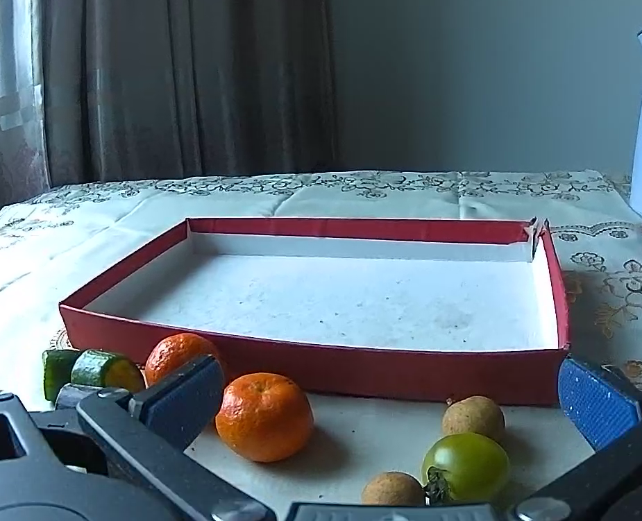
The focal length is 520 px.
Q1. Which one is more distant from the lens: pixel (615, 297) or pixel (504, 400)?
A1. pixel (615, 297)

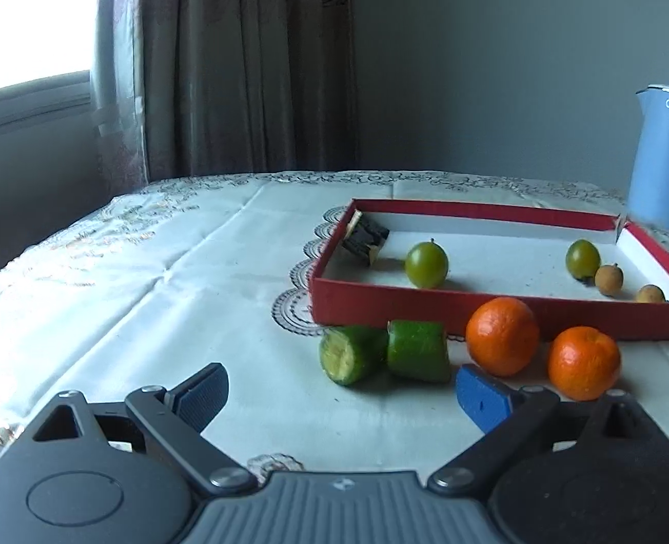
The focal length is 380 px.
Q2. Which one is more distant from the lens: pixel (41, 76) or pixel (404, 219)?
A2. pixel (41, 76)

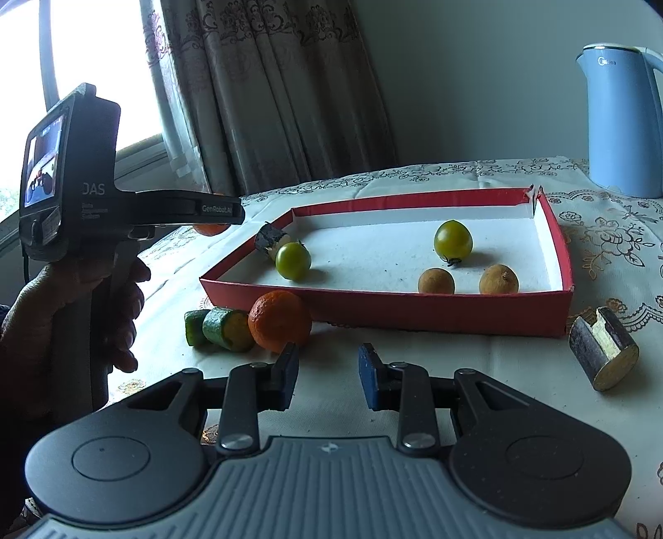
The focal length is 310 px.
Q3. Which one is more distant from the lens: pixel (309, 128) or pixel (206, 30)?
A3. pixel (309, 128)

